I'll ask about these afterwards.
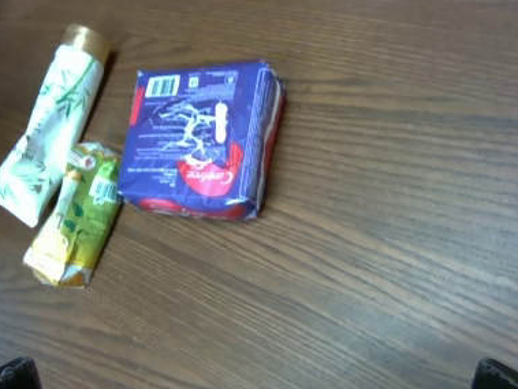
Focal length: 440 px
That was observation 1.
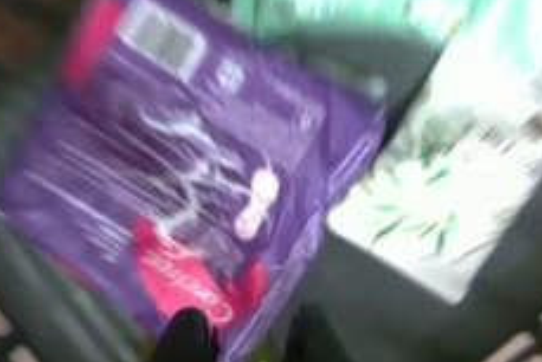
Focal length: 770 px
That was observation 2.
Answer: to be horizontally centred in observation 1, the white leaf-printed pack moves right.
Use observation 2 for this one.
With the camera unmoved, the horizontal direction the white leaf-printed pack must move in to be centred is left.
